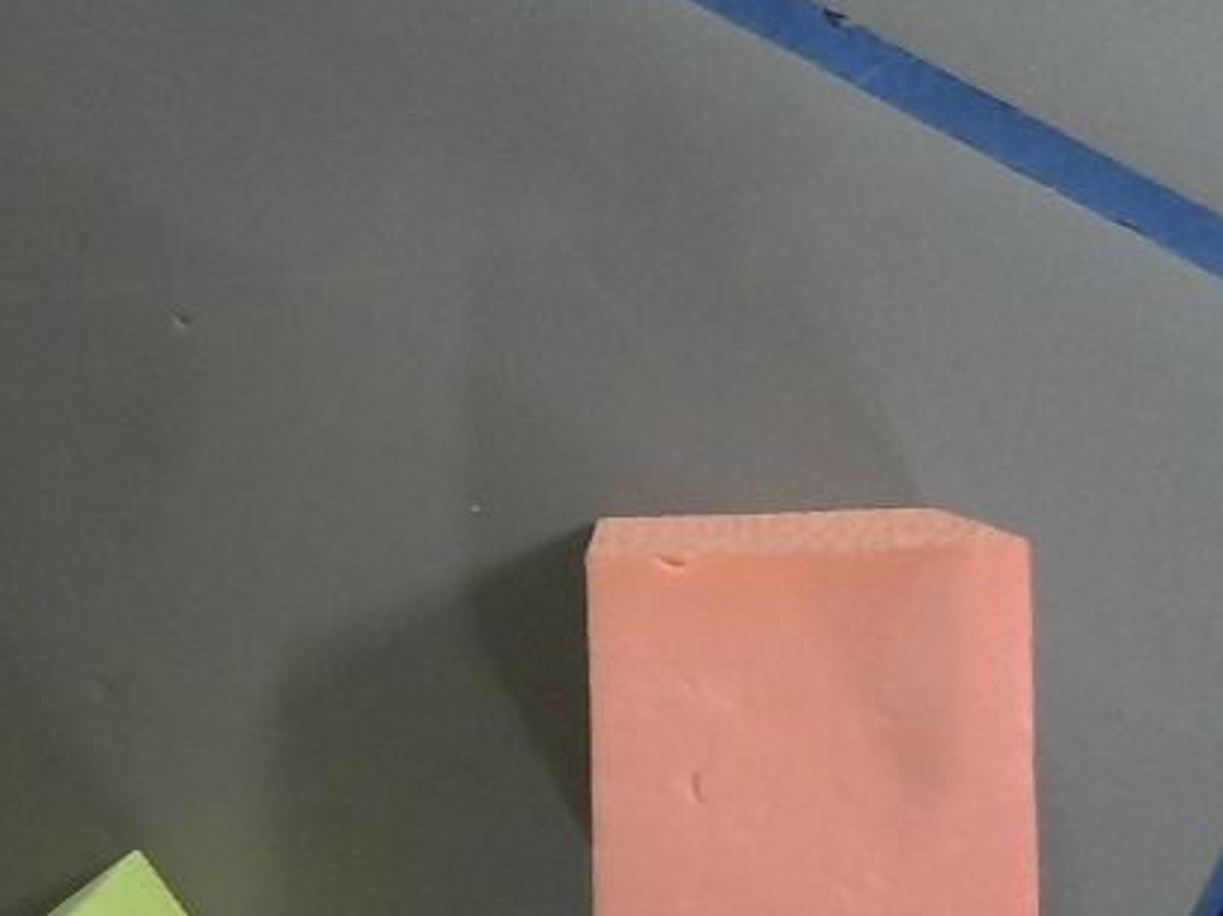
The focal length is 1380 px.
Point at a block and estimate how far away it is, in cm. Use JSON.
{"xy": [810, 679], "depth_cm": 18.4}
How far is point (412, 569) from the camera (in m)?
0.242
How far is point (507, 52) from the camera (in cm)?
24.4
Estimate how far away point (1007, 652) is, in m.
0.186
